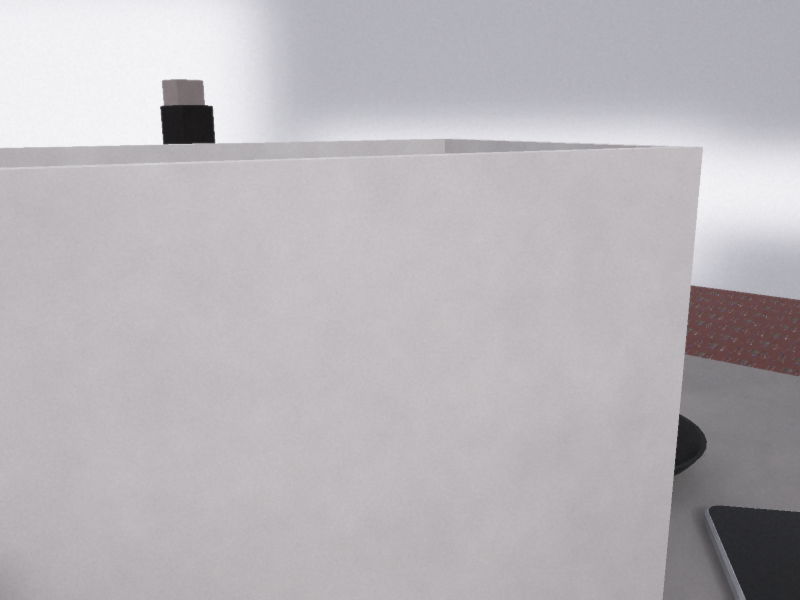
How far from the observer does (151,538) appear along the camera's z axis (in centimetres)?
22.6

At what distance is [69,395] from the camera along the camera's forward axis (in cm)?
20.6

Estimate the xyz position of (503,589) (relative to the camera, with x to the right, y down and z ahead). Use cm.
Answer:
(4.3, 12.0, 30.2)

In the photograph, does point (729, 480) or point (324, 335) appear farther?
point (729, 480)

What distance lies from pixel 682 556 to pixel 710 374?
32.0 cm

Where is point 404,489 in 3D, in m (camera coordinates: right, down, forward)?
(0.002, 0.069, 0.267)

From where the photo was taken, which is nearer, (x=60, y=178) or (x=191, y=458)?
(x=60, y=178)

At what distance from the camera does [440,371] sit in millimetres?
264

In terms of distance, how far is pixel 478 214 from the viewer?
0.844 ft

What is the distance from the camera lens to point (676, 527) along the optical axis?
0.426 meters

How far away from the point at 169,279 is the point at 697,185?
21.7cm

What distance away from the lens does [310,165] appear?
0.225m

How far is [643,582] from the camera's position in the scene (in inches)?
13.51

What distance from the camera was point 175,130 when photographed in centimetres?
270.2

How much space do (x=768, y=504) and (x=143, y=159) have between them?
41.8 cm

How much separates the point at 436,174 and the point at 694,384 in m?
0.493

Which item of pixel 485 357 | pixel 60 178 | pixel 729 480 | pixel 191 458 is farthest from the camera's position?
pixel 729 480

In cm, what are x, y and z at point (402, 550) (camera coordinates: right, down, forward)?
(0.1, 9.4, 27.3)

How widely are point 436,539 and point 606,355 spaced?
0.101 metres

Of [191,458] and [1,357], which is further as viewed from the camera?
[191,458]

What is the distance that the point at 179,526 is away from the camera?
9.04 inches

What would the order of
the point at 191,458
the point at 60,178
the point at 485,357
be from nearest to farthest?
the point at 60,178, the point at 191,458, the point at 485,357

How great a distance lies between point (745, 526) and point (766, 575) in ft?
0.153
